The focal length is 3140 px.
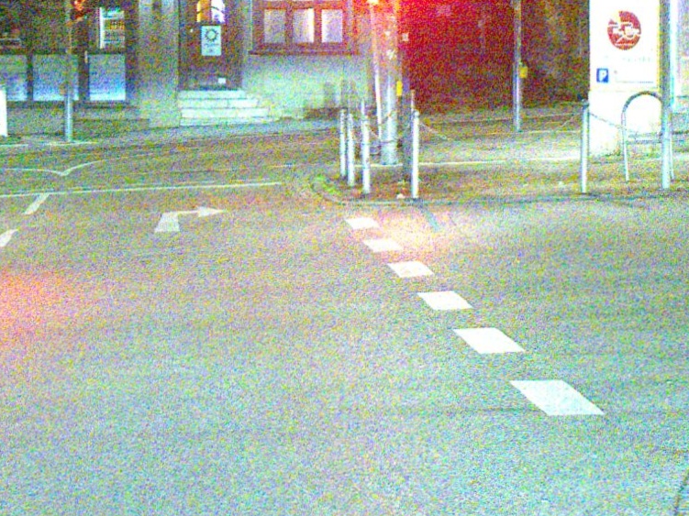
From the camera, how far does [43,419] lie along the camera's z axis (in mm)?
14032

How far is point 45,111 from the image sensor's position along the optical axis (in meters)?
63.2

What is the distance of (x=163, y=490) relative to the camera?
1153 cm

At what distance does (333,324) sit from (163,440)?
5.69 metres

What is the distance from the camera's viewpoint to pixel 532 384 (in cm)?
1522

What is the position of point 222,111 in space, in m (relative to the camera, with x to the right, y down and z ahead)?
(-2.47, -2.96, 63.64)

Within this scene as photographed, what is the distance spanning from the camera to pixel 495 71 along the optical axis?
231 ft

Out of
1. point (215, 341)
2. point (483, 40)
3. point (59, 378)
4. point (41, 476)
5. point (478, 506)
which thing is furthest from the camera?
point (483, 40)

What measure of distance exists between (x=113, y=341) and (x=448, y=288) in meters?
4.25

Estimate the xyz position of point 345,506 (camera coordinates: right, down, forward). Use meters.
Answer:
(0.00, 0.86, 11.06)

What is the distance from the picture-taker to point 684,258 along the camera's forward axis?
75.9 ft

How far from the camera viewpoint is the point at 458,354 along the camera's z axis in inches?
663

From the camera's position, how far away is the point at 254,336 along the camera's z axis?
715 inches

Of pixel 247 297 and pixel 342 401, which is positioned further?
pixel 247 297

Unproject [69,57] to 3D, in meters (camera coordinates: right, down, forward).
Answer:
(-5.57, -4.05, 63.49)

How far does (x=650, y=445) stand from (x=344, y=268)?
1123cm

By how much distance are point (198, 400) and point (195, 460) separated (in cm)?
224

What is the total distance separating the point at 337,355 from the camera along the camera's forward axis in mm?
16916

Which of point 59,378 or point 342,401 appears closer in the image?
point 342,401

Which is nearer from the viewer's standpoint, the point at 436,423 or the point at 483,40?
the point at 436,423

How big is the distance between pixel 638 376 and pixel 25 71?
48.9m

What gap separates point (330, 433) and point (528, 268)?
9.82 metres

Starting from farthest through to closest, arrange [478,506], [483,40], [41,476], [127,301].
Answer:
[483,40], [127,301], [41,476], [478,506]
